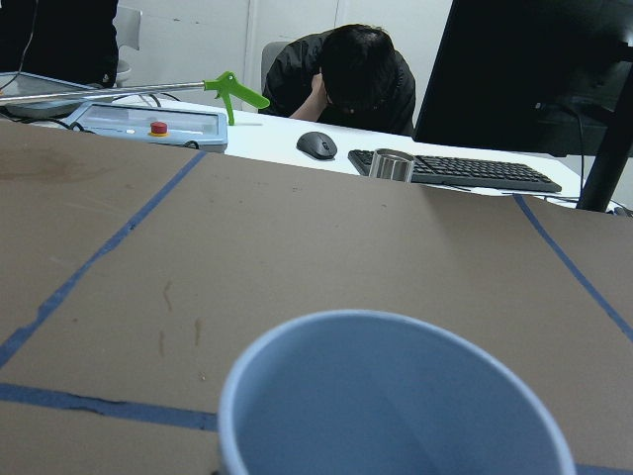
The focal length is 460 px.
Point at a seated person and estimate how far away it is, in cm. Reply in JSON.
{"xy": [346, 74], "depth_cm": 118.5}
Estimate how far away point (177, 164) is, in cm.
52.6
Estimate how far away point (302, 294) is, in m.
0.332
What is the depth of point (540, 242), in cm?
47.8
